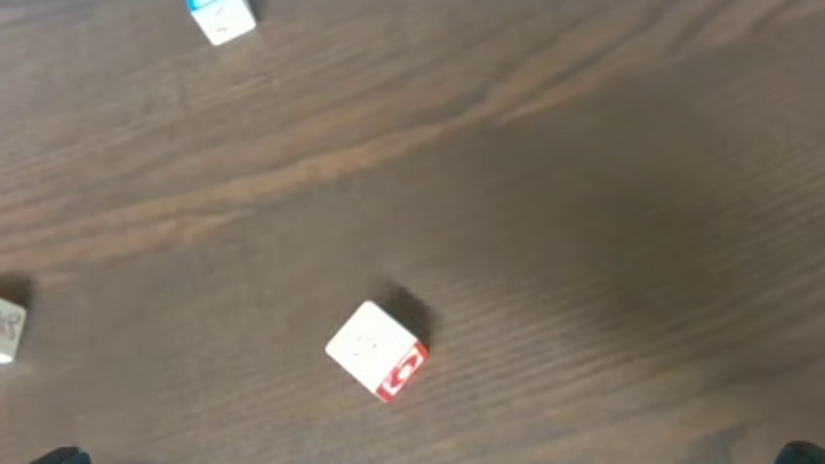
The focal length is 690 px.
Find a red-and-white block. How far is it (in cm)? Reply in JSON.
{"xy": [375, 348], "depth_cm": 30.0}
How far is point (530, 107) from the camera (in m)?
0.37
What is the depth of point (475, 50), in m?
0.39
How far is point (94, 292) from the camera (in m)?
0.37
